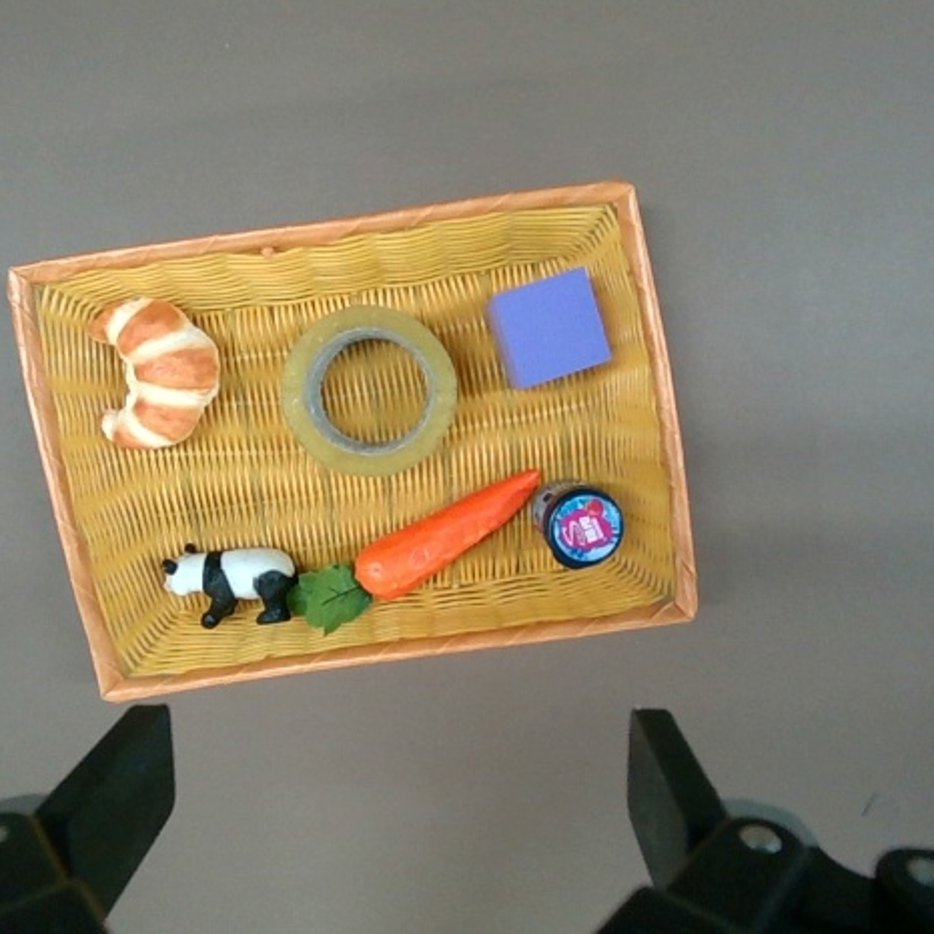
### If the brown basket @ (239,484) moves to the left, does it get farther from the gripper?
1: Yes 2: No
1

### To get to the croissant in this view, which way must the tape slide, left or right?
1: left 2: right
1

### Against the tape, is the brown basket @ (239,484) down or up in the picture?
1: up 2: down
2

